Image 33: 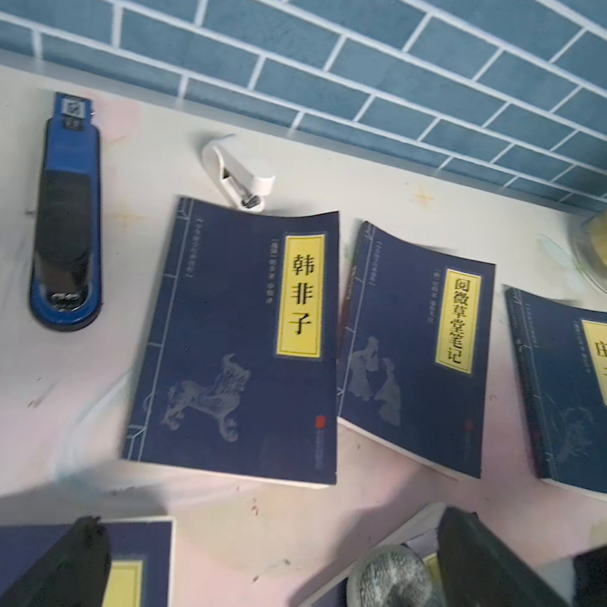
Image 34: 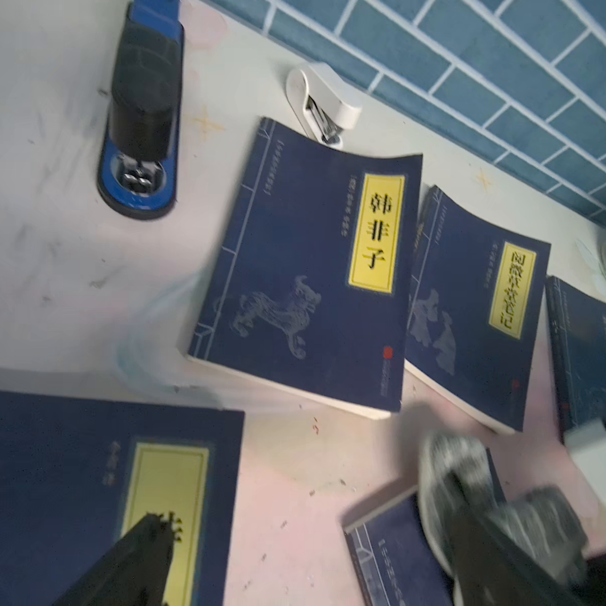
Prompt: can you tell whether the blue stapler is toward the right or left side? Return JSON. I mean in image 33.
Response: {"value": "left"}

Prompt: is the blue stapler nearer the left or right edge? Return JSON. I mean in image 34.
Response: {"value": "left"}

